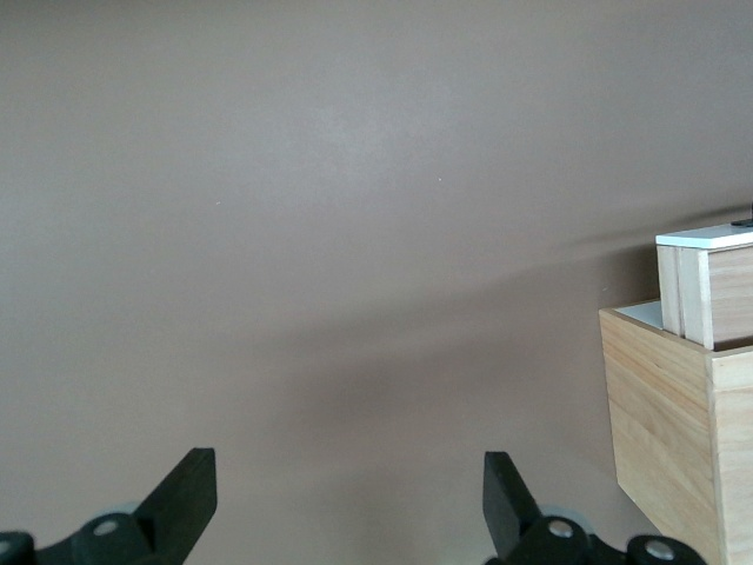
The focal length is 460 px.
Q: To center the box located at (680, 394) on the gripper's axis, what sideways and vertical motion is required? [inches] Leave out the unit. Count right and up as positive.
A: (12.2, -2.7)
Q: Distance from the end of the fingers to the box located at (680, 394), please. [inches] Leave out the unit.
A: 16.7
